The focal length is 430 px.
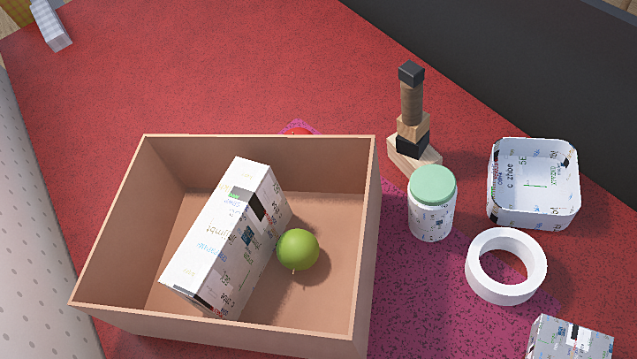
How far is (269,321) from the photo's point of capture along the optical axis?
69.5cm

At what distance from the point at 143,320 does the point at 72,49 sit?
3.193ft

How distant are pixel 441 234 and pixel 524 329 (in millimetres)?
178

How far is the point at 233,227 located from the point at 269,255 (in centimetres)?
15.1

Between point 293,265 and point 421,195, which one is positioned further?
point 293,265

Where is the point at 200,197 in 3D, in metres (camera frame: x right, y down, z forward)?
(-0.237, 0.037, 0.859)

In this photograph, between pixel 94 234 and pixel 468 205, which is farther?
pixel 94 234

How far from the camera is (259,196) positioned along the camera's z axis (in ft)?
2.18

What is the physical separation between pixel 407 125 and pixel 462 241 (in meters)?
0.21

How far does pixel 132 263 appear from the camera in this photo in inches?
28.16

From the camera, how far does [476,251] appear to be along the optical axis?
0.65m

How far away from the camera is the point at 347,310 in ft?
2.23

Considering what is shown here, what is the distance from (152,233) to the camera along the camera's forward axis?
2.519 feet

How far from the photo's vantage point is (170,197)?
0.82 metres

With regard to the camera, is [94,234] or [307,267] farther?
[94,234]

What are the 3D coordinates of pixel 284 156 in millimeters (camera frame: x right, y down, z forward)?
(-58, -39, 727)

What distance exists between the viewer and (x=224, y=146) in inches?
28.72

